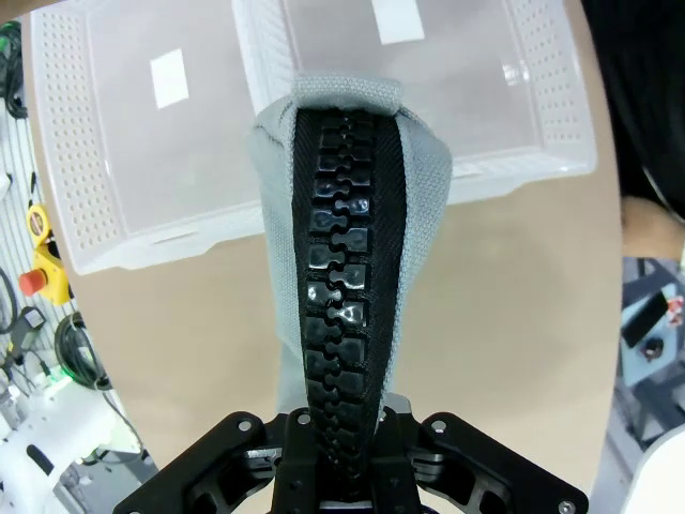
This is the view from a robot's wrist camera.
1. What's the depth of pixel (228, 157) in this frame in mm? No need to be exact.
Around 322 millimeters
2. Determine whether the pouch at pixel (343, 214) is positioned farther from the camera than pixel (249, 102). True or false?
False
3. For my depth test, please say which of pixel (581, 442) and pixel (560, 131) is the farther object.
Pixel (581, 442)
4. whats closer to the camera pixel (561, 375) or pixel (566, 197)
Pixel (566, 197)
